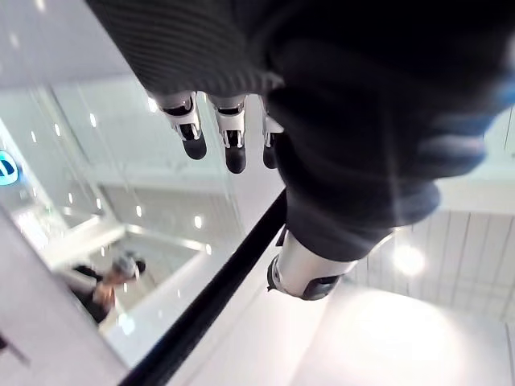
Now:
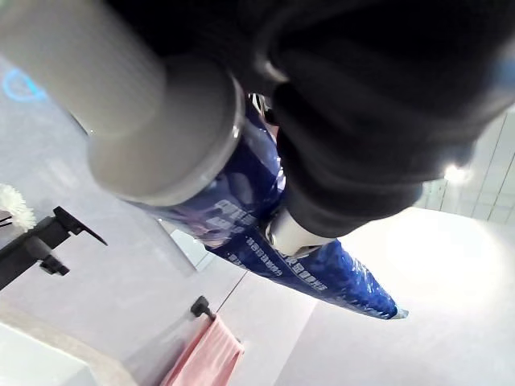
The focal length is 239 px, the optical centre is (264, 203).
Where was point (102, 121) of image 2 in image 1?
out of view
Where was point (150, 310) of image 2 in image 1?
out of view
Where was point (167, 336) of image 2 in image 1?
out of view
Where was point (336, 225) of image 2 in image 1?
on the gripper
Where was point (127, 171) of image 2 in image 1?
out of view
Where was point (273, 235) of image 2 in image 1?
on the gripper
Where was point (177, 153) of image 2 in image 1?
out of view
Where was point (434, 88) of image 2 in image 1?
on the gripper
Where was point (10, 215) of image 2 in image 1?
out of view
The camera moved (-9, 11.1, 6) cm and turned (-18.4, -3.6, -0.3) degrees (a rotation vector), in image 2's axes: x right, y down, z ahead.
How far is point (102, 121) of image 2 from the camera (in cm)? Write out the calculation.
Match in image 1: out of view, so can't triangulate
Depth ≈ 5.9 cm
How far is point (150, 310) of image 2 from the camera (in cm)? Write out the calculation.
Match in image 1: out of view, so can't triangulate
Depth ≈ 64.7 cm
